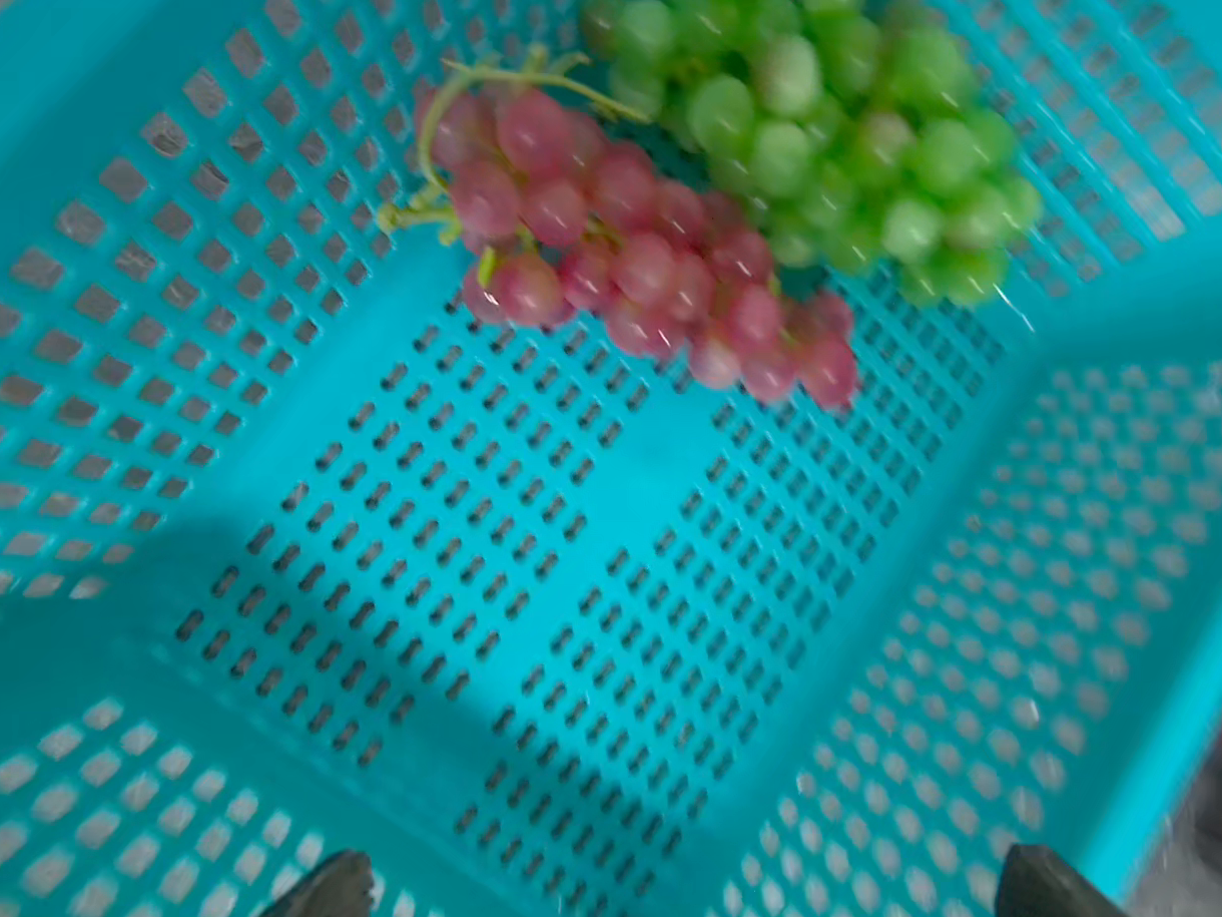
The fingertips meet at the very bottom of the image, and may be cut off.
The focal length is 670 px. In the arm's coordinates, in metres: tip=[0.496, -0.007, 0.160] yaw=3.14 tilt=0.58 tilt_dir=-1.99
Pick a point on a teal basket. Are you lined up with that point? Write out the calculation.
Teal basket: at (227, 567)
Spot straight below the gripper: (584, 704)
Gap right in the picture ≈ -0.105 m
Gap up in the picture ≈ 0.043 m
Picture right, in the arm's axes = (cos(yaw), sin(yaw)) = (cos(3.14), sin(3.14)) = (-1.000, 0.002)
Picture up, in the arm's axes = (-sin(yaw), cos(yaw)) = (-0.002, -1.000)
Move = gap right × picture right + gap up × picture up = -0.105 × (-1.000, 0.002) + 0.043 × (-0.002, -1.000) = (0.105, -0.043) m
Target = tip + move = (0.496, -0.007) + (0.105, -0.043) = (0.601, -0.050) m
Length of the move = √(0.105² + (-0.043)²) = 0.113 m
Lined up (within 0.02 m)? 0.113 ≥ 0.02, so no
